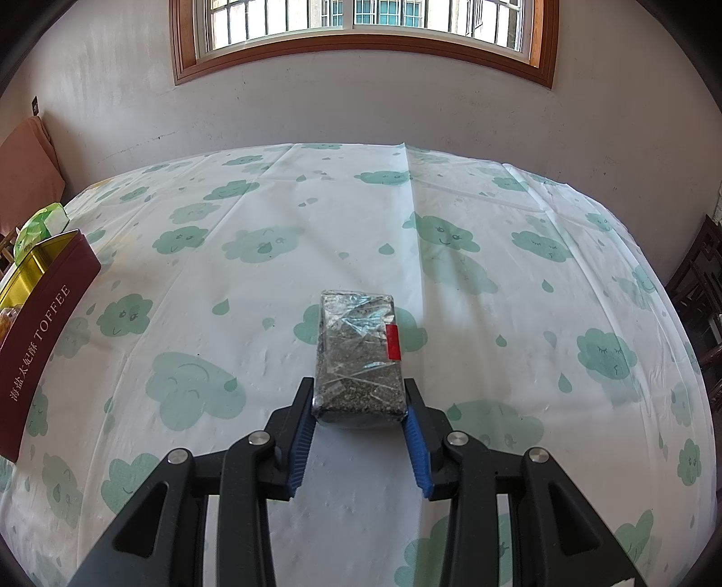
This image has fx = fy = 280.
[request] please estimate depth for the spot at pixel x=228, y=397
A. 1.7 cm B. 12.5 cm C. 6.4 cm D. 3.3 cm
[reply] B
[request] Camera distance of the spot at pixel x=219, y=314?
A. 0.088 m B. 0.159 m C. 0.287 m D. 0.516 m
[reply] B
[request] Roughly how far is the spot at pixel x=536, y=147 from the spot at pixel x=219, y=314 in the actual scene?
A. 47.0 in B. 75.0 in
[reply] A
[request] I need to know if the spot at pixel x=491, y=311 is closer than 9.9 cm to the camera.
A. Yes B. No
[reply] B
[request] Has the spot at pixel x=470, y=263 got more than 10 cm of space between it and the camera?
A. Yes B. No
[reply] A
